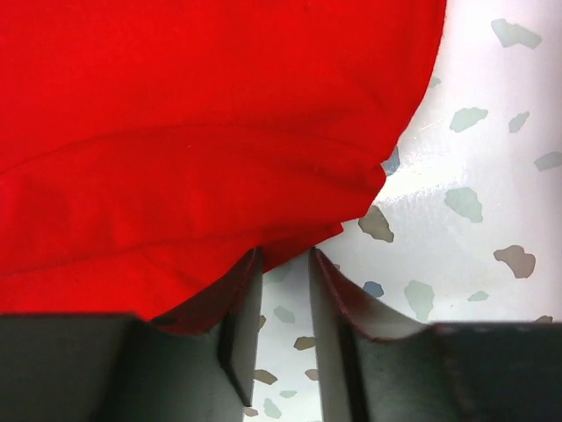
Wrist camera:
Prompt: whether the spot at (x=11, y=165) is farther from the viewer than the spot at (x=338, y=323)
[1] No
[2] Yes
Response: 2

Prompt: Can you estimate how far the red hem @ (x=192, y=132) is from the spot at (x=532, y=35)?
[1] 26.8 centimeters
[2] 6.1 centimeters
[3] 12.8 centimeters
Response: 3

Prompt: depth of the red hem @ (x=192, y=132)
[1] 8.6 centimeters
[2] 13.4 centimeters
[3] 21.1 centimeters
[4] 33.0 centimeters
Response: 2

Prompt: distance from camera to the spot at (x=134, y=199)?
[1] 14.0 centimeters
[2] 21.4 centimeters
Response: 1

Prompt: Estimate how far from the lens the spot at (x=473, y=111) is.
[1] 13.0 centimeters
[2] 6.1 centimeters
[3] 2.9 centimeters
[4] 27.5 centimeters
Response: 1

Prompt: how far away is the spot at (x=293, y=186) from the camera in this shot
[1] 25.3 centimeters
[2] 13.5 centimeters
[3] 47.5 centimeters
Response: 2

